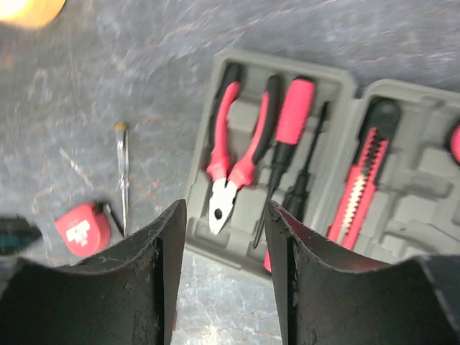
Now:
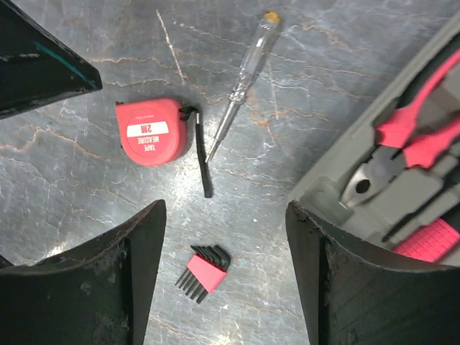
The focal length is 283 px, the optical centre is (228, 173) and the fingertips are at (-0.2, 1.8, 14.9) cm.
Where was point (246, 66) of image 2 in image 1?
[120, 161]
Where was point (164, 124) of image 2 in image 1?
[86, 222]
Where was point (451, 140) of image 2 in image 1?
[253, 159]
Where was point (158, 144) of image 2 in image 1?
[88, 237]
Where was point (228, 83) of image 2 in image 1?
[117, 176]
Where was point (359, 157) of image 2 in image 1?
[206, 195]
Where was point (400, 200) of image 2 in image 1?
[247, 213]
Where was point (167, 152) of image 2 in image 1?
[96, 241]
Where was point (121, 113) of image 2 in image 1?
[60, 225]
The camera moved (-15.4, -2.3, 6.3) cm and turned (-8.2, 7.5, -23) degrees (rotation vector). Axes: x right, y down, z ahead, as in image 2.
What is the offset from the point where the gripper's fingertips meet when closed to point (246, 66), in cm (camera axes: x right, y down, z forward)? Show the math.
Same point in image 1: (120, 161)
Lens distortion: small
With the camera's turn undone = (120, 161) rotated by (8.2, -7.5, 23) degrees = (95, 66)
Disparity in x = 95 - 246 = -151 px
Pixels from centre = 95 - 228 = -133 px
Depth = (focal length * move right - pixels from centre * move ahead) / disparity = (283 * (-15.4) - (-133) * 6.3) / (-151) = (-4358.2 - (-837.9)) / (-151) = -3520.3 / (-151) = 23.3 cm
Right of the camera = (x - centre x) * depth / focal length = (246 - 228) * 23.3 / 283 = 1.5 cm
Down from the camera = (y - centre y) * depth / focal length = (66 - 173) * 23.3 / 283 = -8.8 cm
Offset = (right, down, depth) - fingertips = (1.5, -8.8, 23.3) - (-0.2, 1.8, 14.9) = (1.7, -10.6, 8.4) cm
Would closing now pinch that exact spot? no
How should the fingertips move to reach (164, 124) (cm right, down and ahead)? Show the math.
Same point in image 1: (86, 222)
Lens distortion: small
With the camera's turn undone = (86, 222) rotated by (8.2, -7.5, 23) degrees = (36, 113)
Disparity in x = 36 - 164 = -128 px
Pixels from centre = 36 - 228 = -192 px
Depth = (focal length * move right - pixels from centre * move ahead) / disparity = (283 * (-15.4) - (-192) * 6.3) / (-128) = (-4358.2 - (-1209.6)) / (-128) = -3148.6 / (-128) = 24.6 cm
Right of the camera = (x - centre x) * depth / focal length = (164 - 228) * 24.6 / 283 = -5.6 cm
Down from the camera = (y - centre y) * depth / focal length = (124 - 173) * 24.6 / 283 = -4.3 cm
Offset = (right, down, depth) - fingertips = (-5.6, -4.3, 24.6) - (-0.2, 1.8, 14.9) = (-5.4, -6.1, 9.7) cm
Would closing now pinch that exact spot? no
